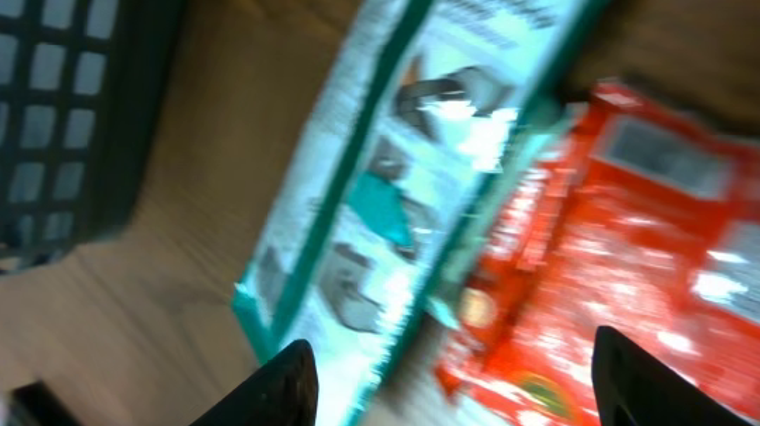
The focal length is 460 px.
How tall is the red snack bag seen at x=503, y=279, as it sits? It's 0.032 m tall.
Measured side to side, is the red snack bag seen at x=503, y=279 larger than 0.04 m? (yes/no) No
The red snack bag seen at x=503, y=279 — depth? 0.199 m.
